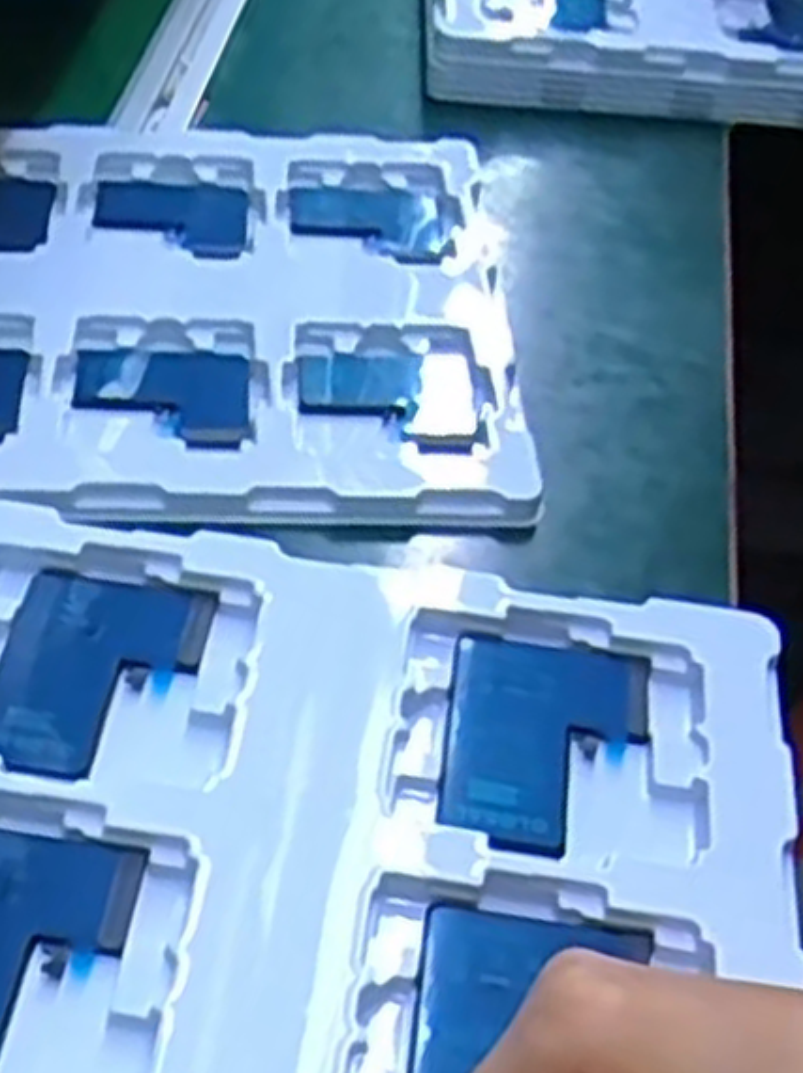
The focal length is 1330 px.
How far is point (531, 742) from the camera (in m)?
0.406
